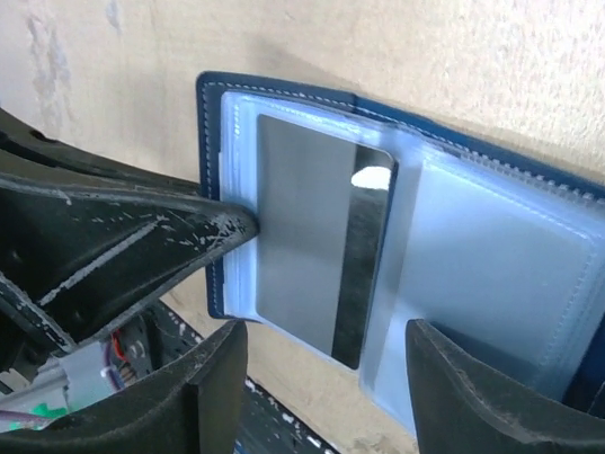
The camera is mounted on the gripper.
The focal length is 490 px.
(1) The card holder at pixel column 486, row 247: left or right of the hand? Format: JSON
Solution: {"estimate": "right"}
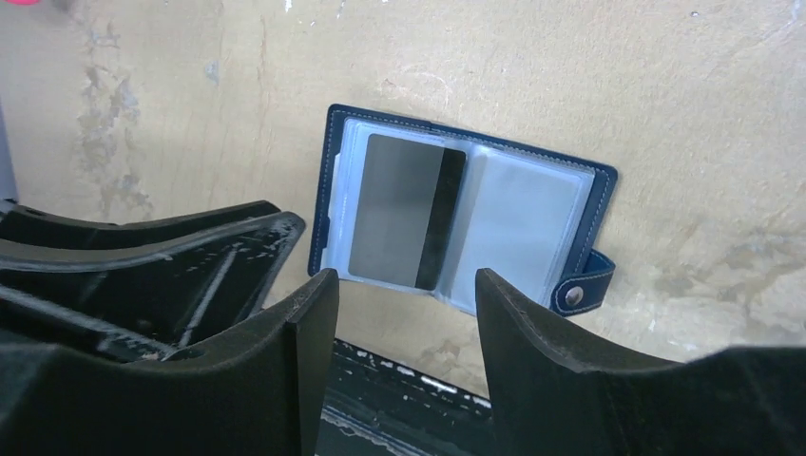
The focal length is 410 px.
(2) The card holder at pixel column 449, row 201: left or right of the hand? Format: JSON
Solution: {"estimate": "right"}
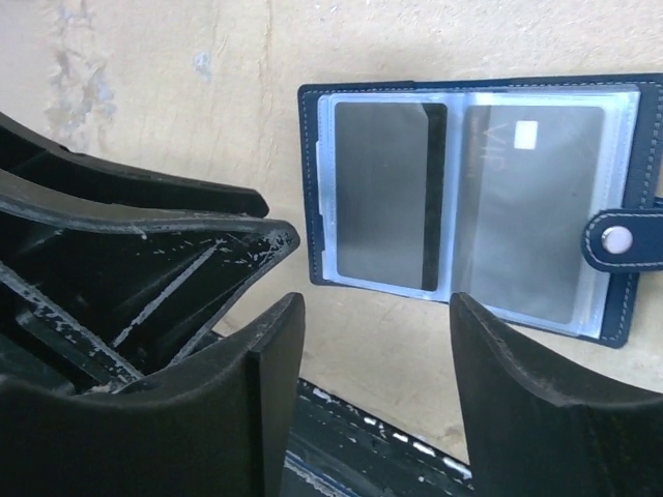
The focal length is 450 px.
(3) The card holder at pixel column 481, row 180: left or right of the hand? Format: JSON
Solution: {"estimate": "right"}
